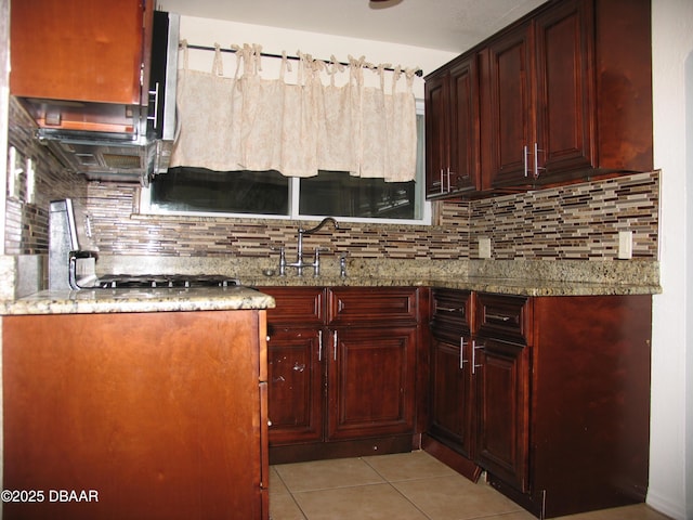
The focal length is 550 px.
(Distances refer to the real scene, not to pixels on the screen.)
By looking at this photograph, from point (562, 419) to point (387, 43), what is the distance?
251cm

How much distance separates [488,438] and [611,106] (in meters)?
1.50

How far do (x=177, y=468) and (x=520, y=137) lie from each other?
212 centimetres

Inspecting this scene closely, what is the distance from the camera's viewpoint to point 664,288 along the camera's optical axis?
7.56ft

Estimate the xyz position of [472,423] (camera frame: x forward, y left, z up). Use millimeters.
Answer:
(2561, -584, -755)

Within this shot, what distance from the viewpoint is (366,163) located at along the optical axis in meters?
3.43

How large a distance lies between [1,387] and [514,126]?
2.38m

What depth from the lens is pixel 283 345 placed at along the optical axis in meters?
2.77

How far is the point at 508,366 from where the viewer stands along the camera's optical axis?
7.55 feet

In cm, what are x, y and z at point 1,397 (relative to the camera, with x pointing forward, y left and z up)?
(138, 86, -34)

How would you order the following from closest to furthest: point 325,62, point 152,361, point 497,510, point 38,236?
1. point 152,361
2. point 38,236
3. point 497,510
4. point 325,62

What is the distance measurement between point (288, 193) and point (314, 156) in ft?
0.96

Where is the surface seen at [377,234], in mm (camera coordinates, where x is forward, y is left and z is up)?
(3514, -196, 162)

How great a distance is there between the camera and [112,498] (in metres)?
1.42

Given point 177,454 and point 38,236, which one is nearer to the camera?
point 177,454

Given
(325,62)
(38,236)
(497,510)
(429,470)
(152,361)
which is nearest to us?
(152,361)

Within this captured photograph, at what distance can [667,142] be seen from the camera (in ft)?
7.56

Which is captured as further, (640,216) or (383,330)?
(383,330)

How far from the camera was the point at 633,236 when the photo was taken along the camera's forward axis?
242 cm

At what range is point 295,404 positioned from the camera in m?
2.78

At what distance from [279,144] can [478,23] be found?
4.48 ft

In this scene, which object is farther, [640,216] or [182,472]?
[640,216]

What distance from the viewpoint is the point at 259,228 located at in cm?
329
